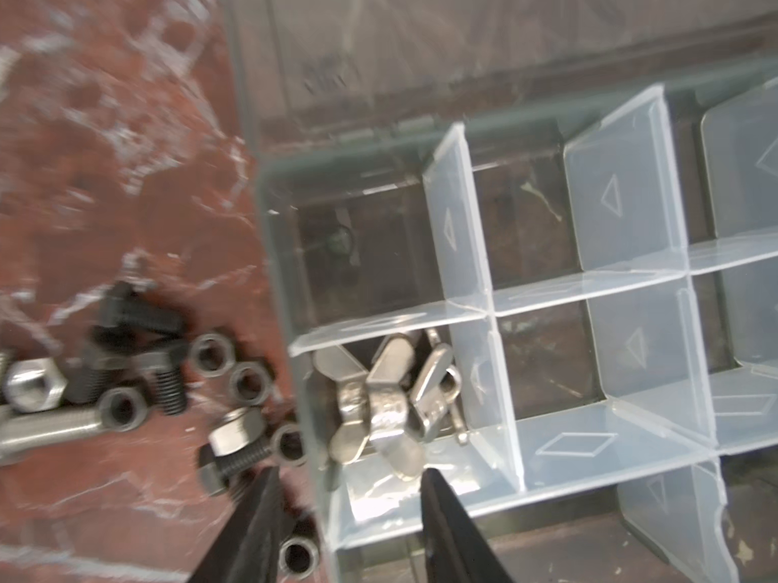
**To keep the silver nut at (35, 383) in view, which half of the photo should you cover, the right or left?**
Right

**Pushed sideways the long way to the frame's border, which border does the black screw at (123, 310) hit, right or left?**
Right

